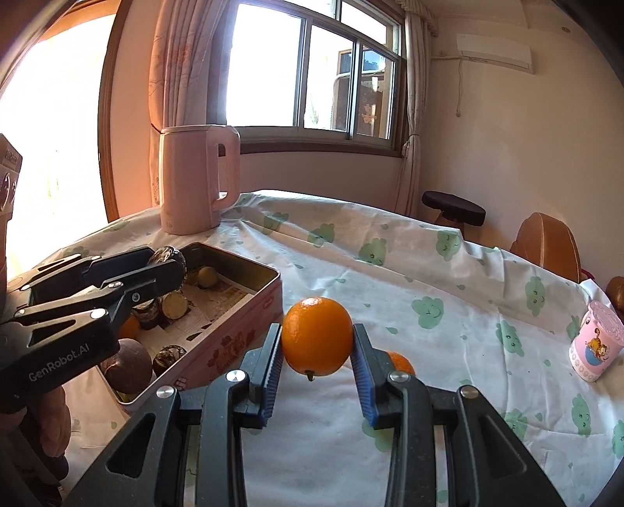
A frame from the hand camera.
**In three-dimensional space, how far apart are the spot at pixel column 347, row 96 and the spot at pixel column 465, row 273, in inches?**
70.9 inches

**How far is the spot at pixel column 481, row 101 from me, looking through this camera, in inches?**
56.9 inches

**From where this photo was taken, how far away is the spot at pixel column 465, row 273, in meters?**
0.306 meters

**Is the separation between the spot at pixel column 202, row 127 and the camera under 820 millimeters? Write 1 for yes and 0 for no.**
1

